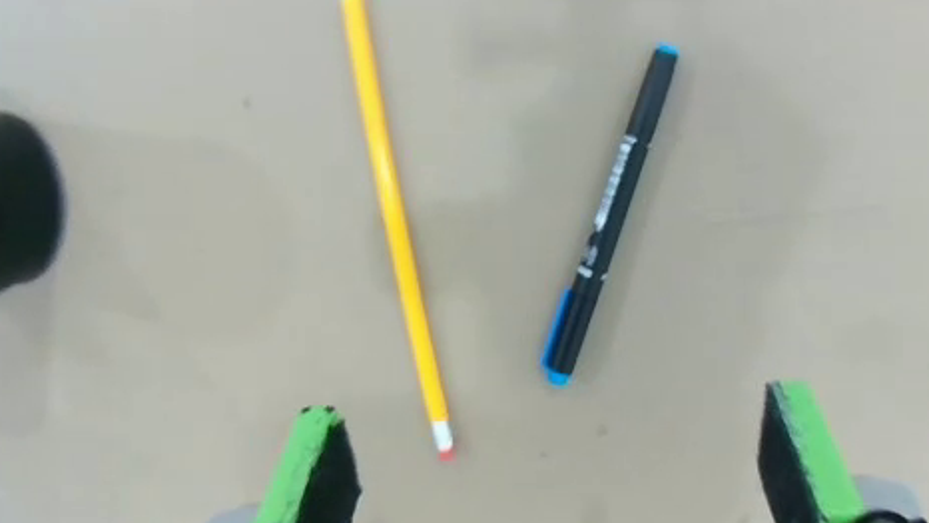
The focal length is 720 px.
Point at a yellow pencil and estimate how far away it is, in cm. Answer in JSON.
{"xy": [351, 4], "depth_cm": 24.5}
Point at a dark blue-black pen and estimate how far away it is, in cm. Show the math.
Pixel: (577, 304)
Opposite edges: (551, 380), (667, 47)
Size in pixels = √((667 − 551)² + (380 − 47)²) = 353 px
Physical size ≈ 13.1 cm
Depth = focal length × physical size ÷ size in pixels = 720 × 13.1 ÷ 353 = 26.7 cm
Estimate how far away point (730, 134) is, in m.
0.26
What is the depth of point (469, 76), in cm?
25.5
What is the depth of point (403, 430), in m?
0.29
